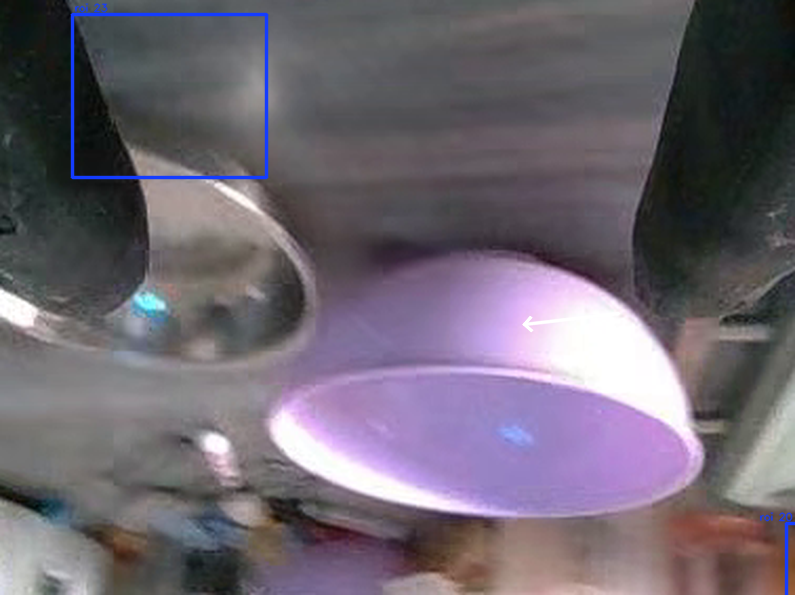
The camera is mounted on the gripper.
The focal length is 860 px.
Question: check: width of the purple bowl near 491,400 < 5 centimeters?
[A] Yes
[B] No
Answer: B

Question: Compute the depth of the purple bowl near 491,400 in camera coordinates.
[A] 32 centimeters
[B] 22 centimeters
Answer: A

